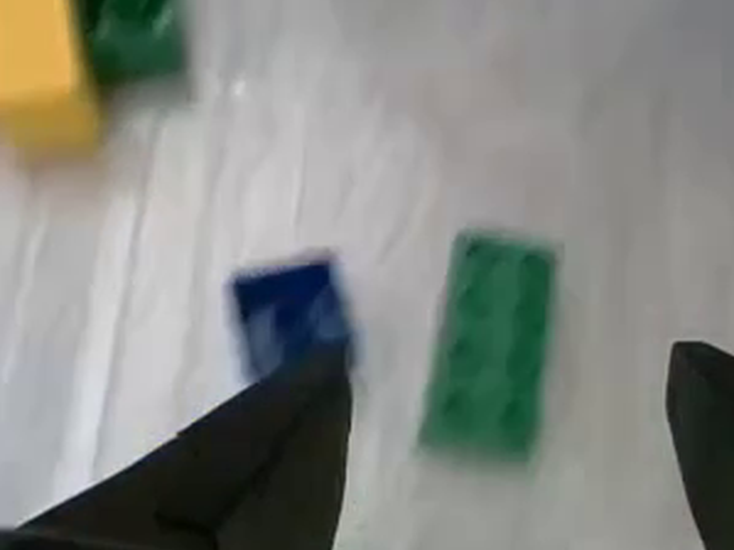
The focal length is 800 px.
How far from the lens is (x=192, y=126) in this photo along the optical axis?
273 mm

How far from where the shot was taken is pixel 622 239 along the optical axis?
268 millimetres

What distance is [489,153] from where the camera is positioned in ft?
0.91

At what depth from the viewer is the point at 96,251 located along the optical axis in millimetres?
255

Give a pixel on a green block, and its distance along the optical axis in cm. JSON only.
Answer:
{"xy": [487, 340], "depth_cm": 23.1}

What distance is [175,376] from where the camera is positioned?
242 millimetres

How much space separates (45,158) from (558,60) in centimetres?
18.5

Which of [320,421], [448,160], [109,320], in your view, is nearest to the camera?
[320,421]

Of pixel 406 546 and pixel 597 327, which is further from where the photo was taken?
pixel 597 327

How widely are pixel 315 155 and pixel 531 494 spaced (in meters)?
0.13

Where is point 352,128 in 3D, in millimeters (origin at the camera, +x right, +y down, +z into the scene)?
(-5, -51, 277)

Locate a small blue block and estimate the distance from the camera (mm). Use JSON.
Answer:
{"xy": [285, 315], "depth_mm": 230}

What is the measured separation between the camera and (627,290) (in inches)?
10.27

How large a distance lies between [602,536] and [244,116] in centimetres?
17.8

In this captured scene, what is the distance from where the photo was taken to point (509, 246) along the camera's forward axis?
0.24 metres

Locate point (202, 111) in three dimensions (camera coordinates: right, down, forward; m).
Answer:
(-0.056, -0.056, 0.275)

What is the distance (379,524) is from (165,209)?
0.391 ft

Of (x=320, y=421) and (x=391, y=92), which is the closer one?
(x=320, y=421)

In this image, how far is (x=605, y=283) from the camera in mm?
262
